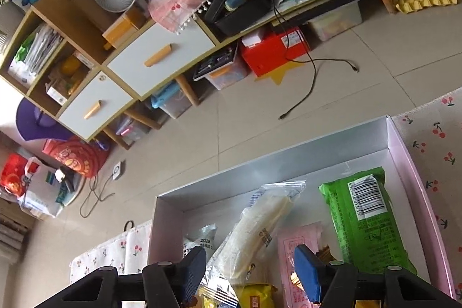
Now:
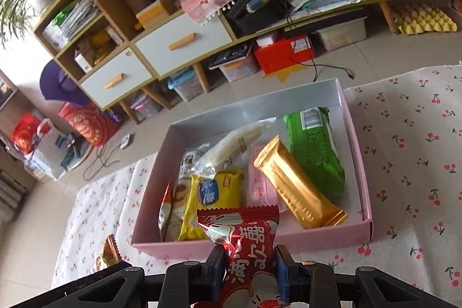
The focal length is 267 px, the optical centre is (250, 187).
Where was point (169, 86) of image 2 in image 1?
[154, 105]
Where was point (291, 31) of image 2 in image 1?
[280, 25]
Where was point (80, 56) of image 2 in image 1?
[51, 89]
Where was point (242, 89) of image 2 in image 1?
[233, 96]
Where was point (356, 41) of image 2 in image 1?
[352, 26]
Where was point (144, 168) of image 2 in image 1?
[138, 245]
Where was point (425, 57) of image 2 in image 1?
[432, 37]
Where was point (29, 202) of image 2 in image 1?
[33, 241]
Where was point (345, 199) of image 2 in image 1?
hidden
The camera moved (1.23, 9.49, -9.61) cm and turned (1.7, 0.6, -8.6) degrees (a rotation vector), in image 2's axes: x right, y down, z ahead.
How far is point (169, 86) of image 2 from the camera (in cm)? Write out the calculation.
Same point in image 1: (154, 105)
Lens distortion: too large to triangulate
Depth ≈ 109.6 cm
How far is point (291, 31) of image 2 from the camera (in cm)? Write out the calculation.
Same point in image 1: (280, 25)
Lens distortion: too large to triangulate
Depth ≈ 86.4 cm
